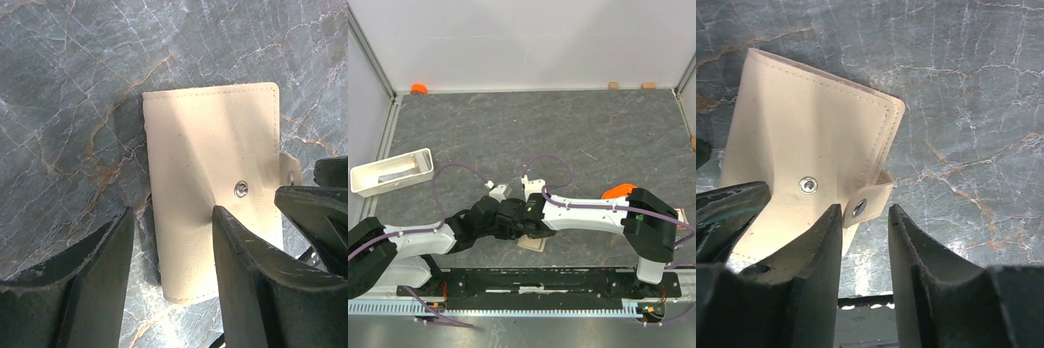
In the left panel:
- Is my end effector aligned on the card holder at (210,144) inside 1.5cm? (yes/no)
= No.
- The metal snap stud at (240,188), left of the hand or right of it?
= right
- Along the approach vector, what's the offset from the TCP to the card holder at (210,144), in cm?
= 2.4
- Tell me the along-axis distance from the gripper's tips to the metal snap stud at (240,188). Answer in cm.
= 1.5
